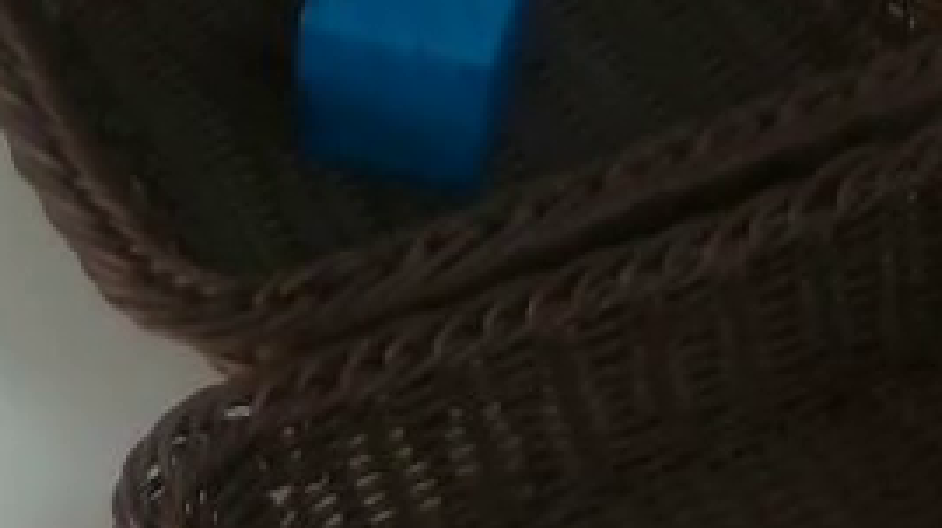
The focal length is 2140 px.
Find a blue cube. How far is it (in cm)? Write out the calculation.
Position in the image: (421, 36)
Endpoints: (299, 19), (512, 62)
Apparent size = sqrt((512 - 299)**2 + (62 - 19)**2) = 217 px
True size ~ 5.3 cm
Distance = focal length * true size / apparent size = 2140 * 5.3 / 217 = 52.3 cm
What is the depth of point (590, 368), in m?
0.495
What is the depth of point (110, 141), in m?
0.570
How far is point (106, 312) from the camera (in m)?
0.555
